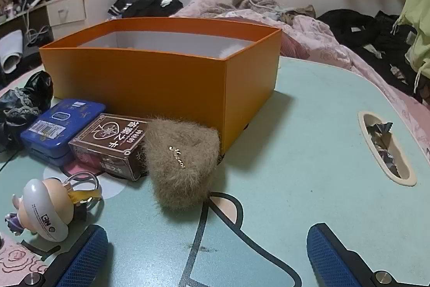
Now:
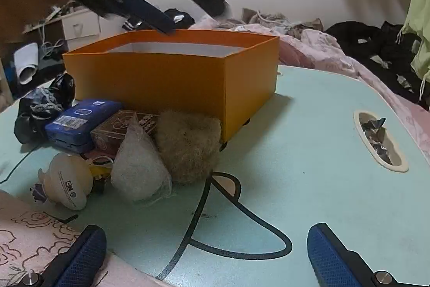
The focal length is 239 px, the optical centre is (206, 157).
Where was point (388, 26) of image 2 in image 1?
[383, 16]
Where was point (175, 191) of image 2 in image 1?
[168, 219]
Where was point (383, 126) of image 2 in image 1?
[390, 131]
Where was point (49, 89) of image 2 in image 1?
[23, 90]
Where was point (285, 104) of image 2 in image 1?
[287, 104]
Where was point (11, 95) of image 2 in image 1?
out of view
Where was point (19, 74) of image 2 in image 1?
[3, 63]
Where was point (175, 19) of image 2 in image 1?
[162, 3]
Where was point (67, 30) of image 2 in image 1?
[52, 16]
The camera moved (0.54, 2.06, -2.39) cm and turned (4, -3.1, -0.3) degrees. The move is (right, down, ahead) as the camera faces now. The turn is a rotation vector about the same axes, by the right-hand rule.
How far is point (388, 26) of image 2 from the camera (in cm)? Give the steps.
In image 1: (383, 16)
Lens distortion: too large to triangulate
Estimated depth ≈ 82.1 cm
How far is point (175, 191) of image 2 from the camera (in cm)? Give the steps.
In image 1: (168, 219)
Lens distortion: small
Corrected for the turn = (168, 219) rotated by (-4, 3.1, 0.3) degrees = (180, 236)
Disparity in y = 236 - 191 = 45 px
Pixels from centre = 236 - 157 = 79 px
Depth = (focal length × move down - pixels from centre × move ahead) / disparity = (239 × 2.06 - 79 × (-2.39)) / 45 = (492.34 - (-188.81)) / 45 = 681.15 / 45 = 15.1 cm
